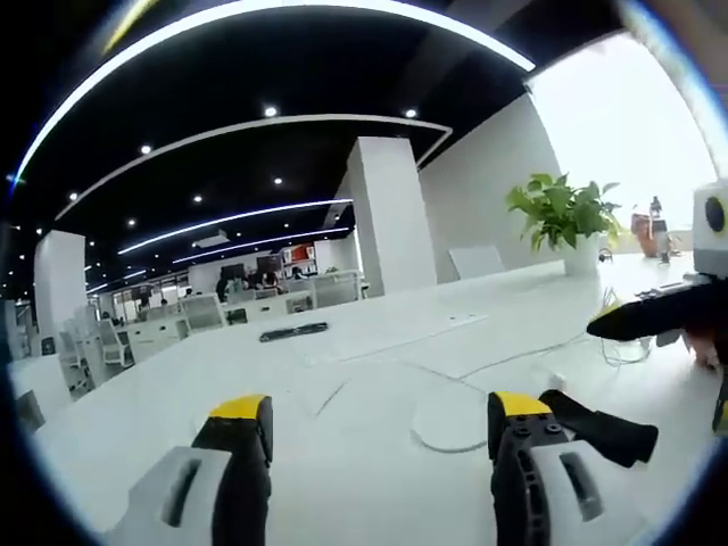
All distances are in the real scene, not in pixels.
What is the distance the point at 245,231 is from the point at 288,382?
5.624 m

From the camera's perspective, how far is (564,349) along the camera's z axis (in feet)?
0.590

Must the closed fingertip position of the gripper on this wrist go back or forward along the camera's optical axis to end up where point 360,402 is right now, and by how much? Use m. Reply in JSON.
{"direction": "forward", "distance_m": 0.062}

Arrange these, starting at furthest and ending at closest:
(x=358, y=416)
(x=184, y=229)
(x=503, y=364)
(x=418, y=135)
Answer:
(x=184, y=229), (x=418, y=135), (x=503, y=364), (x=358, y=416)

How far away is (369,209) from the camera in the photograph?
9.012ft

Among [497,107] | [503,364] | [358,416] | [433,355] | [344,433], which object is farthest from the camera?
[497,107]

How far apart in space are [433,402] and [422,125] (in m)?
3.298

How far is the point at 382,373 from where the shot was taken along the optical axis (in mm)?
239

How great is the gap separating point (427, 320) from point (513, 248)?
8.173 ft

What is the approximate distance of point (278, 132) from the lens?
246.3 centimetres

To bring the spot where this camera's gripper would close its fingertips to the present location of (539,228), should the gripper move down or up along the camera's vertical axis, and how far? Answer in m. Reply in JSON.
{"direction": "up", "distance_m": 0.245}

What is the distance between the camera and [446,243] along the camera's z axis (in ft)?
11.465

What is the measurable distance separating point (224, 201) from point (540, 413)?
4.923 metres

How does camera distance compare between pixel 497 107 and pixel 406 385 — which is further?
pixel 497 107

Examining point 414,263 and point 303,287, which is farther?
point 414,263

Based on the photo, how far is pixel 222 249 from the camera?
4.599 m

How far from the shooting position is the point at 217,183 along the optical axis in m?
3.094

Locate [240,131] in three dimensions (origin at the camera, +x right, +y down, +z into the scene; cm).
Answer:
(-169.9, -197.6, 220.0)

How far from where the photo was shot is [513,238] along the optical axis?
2.344 meters

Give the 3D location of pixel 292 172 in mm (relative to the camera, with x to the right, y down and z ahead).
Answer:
(-1346, -1892, 3451)

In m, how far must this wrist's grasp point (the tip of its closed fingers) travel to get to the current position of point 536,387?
0.130

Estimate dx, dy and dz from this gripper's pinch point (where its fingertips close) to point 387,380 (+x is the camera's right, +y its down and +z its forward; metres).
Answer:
(0.015, 0.040, 0.097)

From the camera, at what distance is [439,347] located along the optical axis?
0.923ft

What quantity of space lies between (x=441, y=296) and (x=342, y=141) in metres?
3.160

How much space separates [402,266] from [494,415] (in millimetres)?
2783

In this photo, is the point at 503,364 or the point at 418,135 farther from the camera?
the point at 418,135

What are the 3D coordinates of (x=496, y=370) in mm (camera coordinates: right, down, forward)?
(111, 75, 190)
